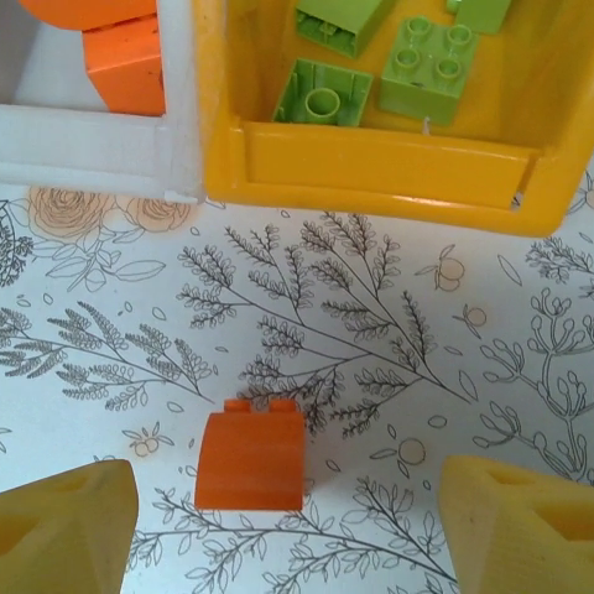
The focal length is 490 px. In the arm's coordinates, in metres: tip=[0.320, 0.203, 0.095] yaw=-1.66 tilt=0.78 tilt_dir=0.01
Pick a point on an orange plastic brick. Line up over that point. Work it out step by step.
Orange plastic brick: at (251, 451)
Going straight down, the gripper lands at: (303, 474)
Gap right in the picture ~ -0.016 m
Gap up in the picture ~ 0.008 m
Picture right, in the arm's axes = (cos(yaw), sin(yaw)) = (cos(-1.66), sin(-1.66)) = (-0.089, -0.996)
Picture up, in the arm's axes = (-sin(yaw), cos(yaw)) = (0.996, -0.089)
Move = gap right * picture right + gap up * picture up = -0.016 * (-0.089, -0.996) + 0.008 * (0.996, -0.089) = (0.009, 0.015) m
Goal = tip + move = (0.320, 0.203) + (0.009, 0.015) = (0.329, 0.218) m
Distance to move = sqrt(0.009**2 + 0.015**2) = 0.017 m
Lined up to begin with (within 0.02 m)? 0.017 < 0.02, so yes
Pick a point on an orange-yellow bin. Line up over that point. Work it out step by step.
Orange-yellow bin: at (546, 77)
Going straight down, the gripper lands at: (303, 474)
Gap right in the picture ~ 0.084 m
Gap up in the picture ~ 0.122 m
Picture right, in the arm's axes = (cos(yaw), sin(yaw)) = (cos(-1.66), sin(-1.66)) = (-0.089, -0.996)
Picture up, in the arm's axes = (-sin(yaw), cos(yaw)) = (0.996, -0.089)
Move = gap right * picture right + gap up * picture up = 0.084 * (-0.089, -0.996) + 0.122 * (0.996, -0.089) = (0.114, -0.095) m
Goal = tip + move = (0.320, 0.203) + (0.114, -0.095) = (0.434, 0.108) m
Distance to move = sqrt(0.114**2 + (-0.095)**2) = 0.148 m
Lined up to begin with (within 0.02 m)? 0.148 >= 0.02, so no
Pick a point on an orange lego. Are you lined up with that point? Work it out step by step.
Orange lego: at (123, 52)
Going straight down, the gripper lands at: (303, 474)
Gap right in the picture ~ -0.065 m
Gap up in the picture ~ 0.154 m
Picture right, in the arm's axes = (cos(yaw), sin(yaw)) = (cos(-1.66), sin(-1.66)) = (-0.089, -0.996)
Picture up, in the arm's axes = (-sin(yaw), cos(yaw)) = (0.996, -0.089)
Move = gap right * picture right + gap up * picture up = -0.065 * (-0.089, -0.996) + 0.154 * (0.996, -0.089) = (0.159, 0.051) m
Goal = tip + move = (0.320, 0.203) + (0.159, 0.051) = (0.479, 0.254) m
Distance to move = sqrt(0.159**2 + 0.051**2) = 0.167 m
Lined up (within 0.02 m)? 0.167 >= 0.02, so no
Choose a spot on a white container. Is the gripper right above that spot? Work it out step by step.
White container: at (35, 124)
Going straight down, the gripper lands at: (303, 474)
Gap right in the picture ~ -0.090 m
Gap up in the picture ~ 0.117 m
Picture right, in the arm's axes = (cos(yaw), sin(yaw)) = (cos(-1.66), sin(-1.66)) = (-0.089, -0.996)
Picture up, in the arm's axes = (-sin(yaw), cos(yaw)) = (0.996, -0.089)
Move = gap right * picture right + gap up * picture up = -0.090 * (-0.089, -0.996) + 0.117 * (0.996, -0.089) = (0.125, 0.079) m
Goal = tip + move = (0.320, 0.203) + (0.125, 0.079) = (0.445, 0.282) m
Distance to move = sqrt(0.125**2 + 0.079**2) = 0.148 m
Lined up (within 0.02 m)? 0.148 >= 0.02, so no
